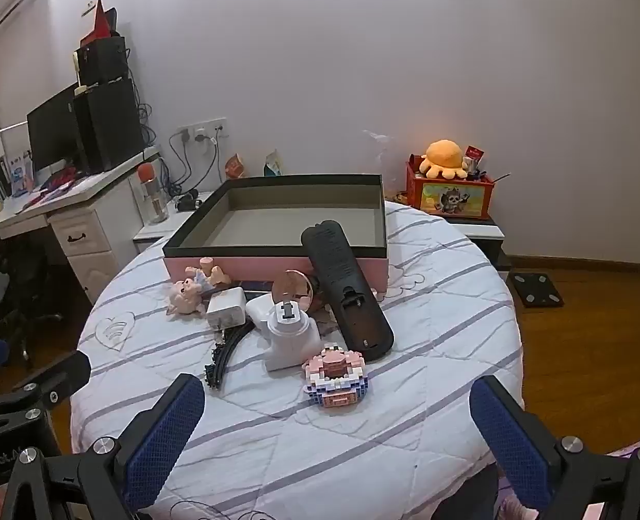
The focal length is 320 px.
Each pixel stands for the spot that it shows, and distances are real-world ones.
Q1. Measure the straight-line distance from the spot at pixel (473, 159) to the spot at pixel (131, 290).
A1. About 131.2 cm.

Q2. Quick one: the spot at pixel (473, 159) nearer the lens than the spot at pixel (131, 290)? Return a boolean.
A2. False

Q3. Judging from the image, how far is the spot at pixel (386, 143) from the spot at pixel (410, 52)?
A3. 41.5 cm

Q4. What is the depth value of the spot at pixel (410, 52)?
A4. About 104.0 cm from the camera.

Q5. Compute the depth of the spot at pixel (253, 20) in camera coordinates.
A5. That's 101.0 cm.

